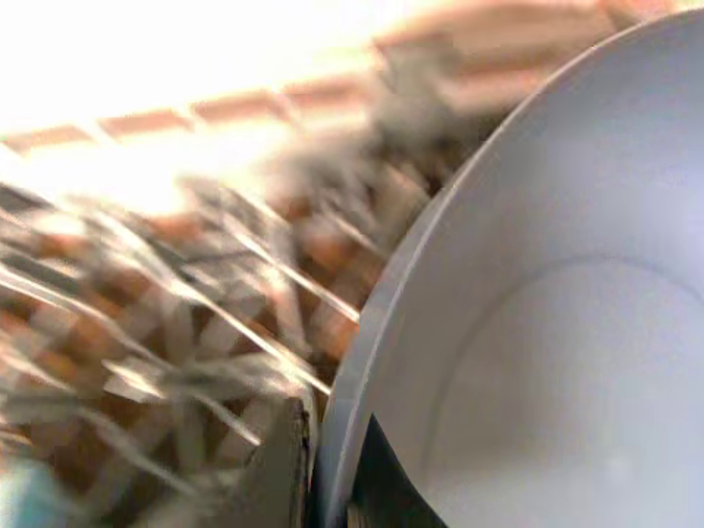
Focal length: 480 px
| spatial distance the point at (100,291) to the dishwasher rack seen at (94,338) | 2.4 cm. |
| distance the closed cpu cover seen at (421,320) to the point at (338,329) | Closed cpu cover not visible. |
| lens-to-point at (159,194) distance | 23.5 cm. |
